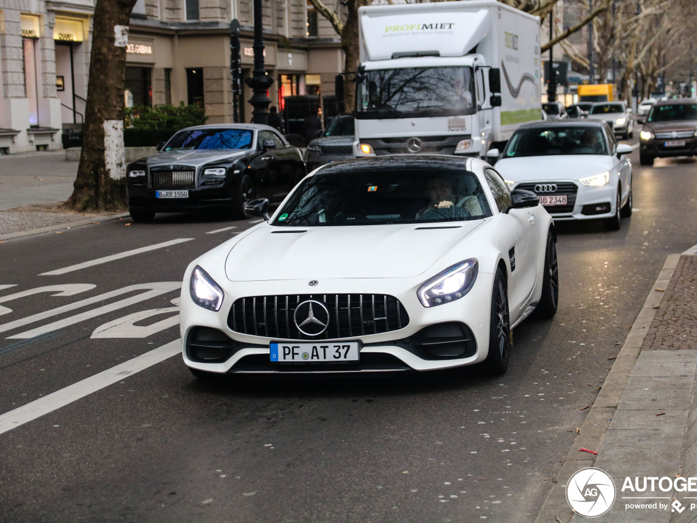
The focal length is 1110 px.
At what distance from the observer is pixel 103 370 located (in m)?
7.21

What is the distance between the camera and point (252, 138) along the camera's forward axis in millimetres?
18948

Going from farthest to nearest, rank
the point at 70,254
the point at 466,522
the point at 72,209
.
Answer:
the point at 72,209 → the point at 70,254 → the point at 466,522

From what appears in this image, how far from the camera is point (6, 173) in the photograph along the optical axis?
2741 centimetres

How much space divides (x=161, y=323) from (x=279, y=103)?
45288mm

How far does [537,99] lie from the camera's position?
25813mm

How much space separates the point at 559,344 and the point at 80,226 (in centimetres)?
1160

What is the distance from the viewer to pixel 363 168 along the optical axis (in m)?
7.87

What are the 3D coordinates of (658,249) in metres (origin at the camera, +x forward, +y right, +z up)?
(12.71, 3.58, 0.13)

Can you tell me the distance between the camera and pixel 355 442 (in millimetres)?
5434

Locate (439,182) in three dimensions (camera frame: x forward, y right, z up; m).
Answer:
(7.66, 0.63, 0.55)

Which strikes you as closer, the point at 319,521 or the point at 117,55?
the point at 319,521

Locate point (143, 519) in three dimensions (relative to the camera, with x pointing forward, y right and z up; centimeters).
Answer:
(443, -82, -103)

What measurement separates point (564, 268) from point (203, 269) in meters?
5.78

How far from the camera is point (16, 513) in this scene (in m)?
4.53

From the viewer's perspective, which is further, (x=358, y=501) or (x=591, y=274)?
(x=591, y=274)

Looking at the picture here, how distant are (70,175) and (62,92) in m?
13.3

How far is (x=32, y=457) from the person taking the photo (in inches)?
209

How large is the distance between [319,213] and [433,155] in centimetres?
113

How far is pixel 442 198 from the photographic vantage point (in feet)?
24.7

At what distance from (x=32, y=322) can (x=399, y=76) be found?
39.4ft

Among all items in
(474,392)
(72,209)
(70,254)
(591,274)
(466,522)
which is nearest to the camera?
(466,522)

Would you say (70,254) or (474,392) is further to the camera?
(70,254)
